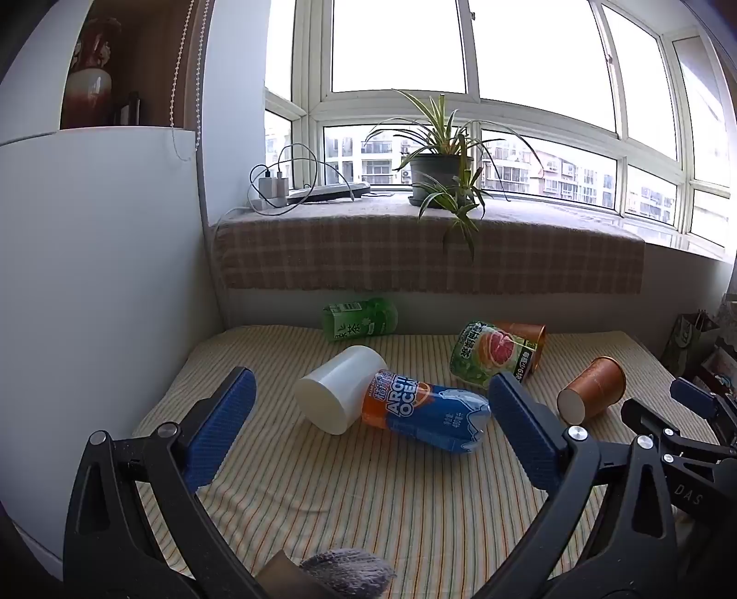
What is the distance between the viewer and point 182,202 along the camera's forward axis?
410 mm

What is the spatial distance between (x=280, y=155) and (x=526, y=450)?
3.694 feet

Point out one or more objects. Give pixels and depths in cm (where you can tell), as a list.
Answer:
- white cup [334, 389]: 26.2 cm
- copper cup [592, 389]: 23.9 cm
- green grapefruit bottle [491, 352]: 30.4 cm
- white cabinet [92, 299]
- green tea bottle [359, 318]: 44.3 cm
- potted plant [440, 170]: 52.3 cm

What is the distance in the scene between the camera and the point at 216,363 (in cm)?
38.8

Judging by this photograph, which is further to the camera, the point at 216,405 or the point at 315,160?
the point at 315,160

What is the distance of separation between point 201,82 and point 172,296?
16.28 inches

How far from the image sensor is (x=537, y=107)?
927 millimetres

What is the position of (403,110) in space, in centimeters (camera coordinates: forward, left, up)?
(98.4, -13.9, 74.2)

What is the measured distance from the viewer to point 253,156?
622mm

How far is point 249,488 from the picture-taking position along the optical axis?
0.207 metres

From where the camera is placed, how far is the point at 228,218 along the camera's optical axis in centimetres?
50.4

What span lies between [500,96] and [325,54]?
0.782 metres

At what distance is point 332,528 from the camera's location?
0.180 m

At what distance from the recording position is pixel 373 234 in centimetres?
46.0

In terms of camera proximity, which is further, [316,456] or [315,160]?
[315,160]

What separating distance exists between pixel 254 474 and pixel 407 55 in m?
1.398

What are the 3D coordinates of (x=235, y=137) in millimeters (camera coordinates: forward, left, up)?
(527, 306, 355)
